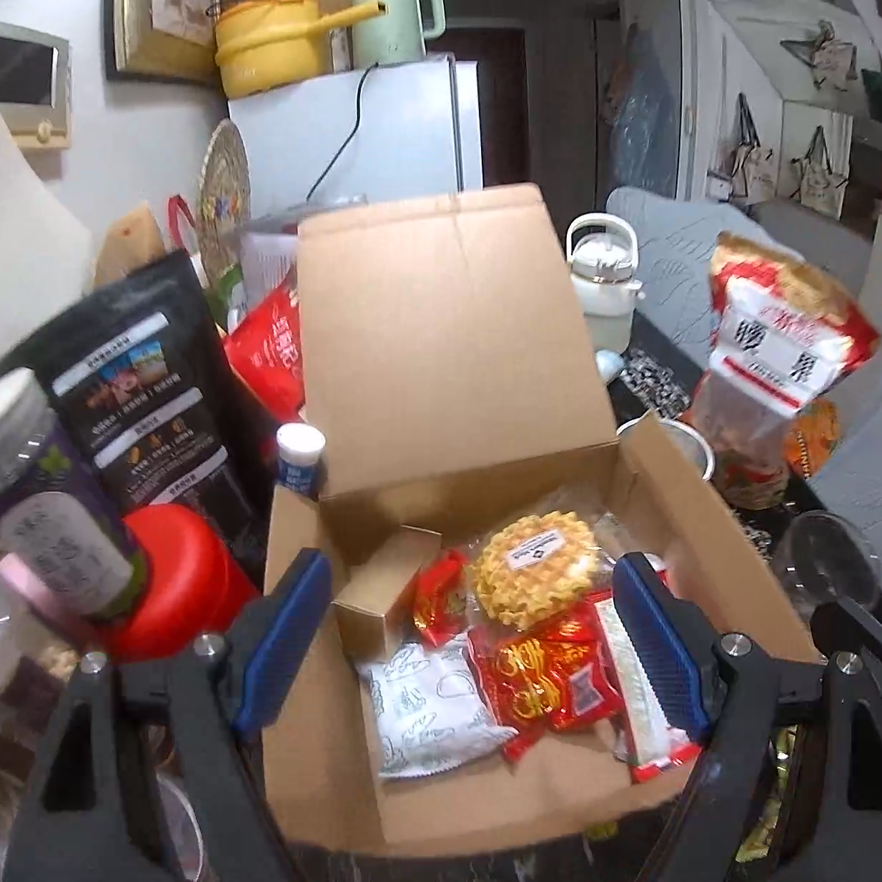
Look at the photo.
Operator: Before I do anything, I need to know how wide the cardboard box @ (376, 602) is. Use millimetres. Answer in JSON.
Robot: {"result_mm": 44}
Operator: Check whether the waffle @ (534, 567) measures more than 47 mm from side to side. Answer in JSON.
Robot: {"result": true}
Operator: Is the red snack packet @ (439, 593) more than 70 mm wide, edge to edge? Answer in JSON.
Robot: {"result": false}
